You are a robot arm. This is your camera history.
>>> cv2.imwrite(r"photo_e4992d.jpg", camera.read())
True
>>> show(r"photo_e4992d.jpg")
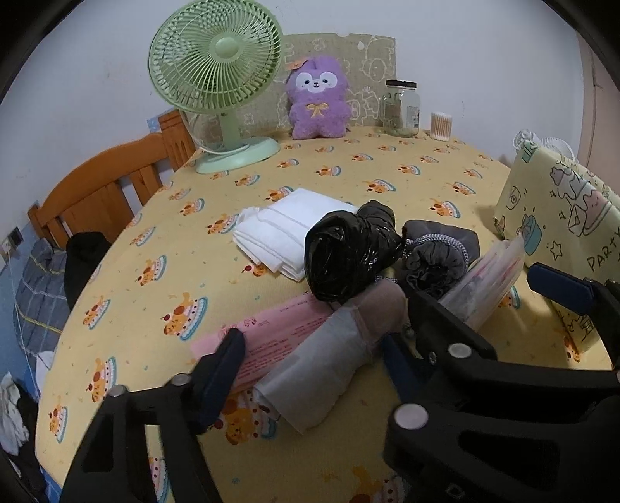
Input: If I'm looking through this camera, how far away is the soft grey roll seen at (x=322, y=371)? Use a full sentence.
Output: The camera sees the soft grey roll seen at (x=322, y=371) at a depth of 0.094 metres.
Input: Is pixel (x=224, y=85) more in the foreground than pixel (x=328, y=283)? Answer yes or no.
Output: no
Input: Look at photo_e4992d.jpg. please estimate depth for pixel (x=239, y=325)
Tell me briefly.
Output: Pixel (x=239, y=325) lies at roughly 0.129 metres from the camera.
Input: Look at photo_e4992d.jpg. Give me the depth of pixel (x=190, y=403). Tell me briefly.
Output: The image puts pixel (x=190, y=403) at a depth of 0.063 metres.
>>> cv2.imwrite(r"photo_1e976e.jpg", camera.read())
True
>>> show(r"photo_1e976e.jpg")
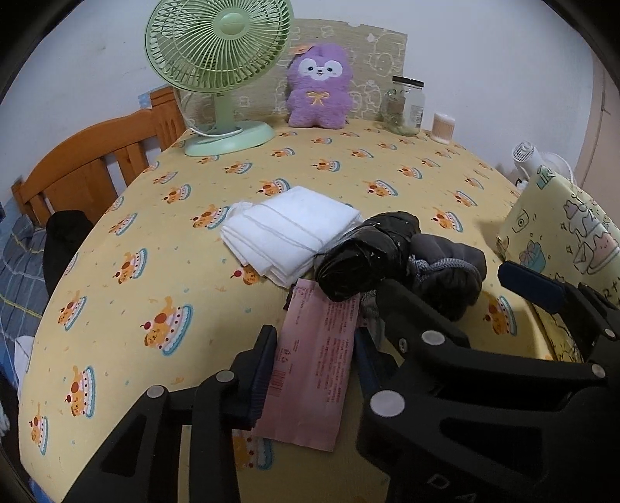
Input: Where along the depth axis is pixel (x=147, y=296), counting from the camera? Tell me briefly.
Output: Looking through the camera, pixel (x=147, y=296) is about 0.142 metres away.
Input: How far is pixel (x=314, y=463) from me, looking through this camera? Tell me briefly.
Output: The z-distance from the camera to pixel (x=314, y=463) is 0.083 metres.
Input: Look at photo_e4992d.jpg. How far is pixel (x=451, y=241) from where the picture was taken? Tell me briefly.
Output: The camera is separated from pixel (x=451, y=241) by 0.119 metres.
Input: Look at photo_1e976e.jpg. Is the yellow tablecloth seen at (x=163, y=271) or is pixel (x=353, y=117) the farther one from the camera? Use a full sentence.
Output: Between pixel (x=353, y=117) and the yellow tablecloth seen at (x=163, y=271), the one that lies farther from the camera is pixel (x=353, y=117).
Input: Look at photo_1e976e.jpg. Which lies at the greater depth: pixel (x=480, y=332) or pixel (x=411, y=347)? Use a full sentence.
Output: Looking at pixel (x=480, y=332) and pixel (x=411, y=347), the one further back is pixel (x=480, y=332).
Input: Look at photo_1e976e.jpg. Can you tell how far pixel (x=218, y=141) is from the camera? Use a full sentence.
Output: Seen from the camera, pixel (x=218, y=141) lies at a depth of 0.325 metres.
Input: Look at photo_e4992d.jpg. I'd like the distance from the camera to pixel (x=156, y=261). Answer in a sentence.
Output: The distance from the camera to pixel (x=156, y=261) comes out to 0.200 metres.
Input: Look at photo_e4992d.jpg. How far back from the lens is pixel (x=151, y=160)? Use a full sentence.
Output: Seen from the camera, pixel (x=151, y=160) lies at a depth of 0.498 metres.
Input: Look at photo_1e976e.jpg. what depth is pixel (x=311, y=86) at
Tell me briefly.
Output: Pixel (x=311, y=86) lies at roughly 0.371 metres from the camera.
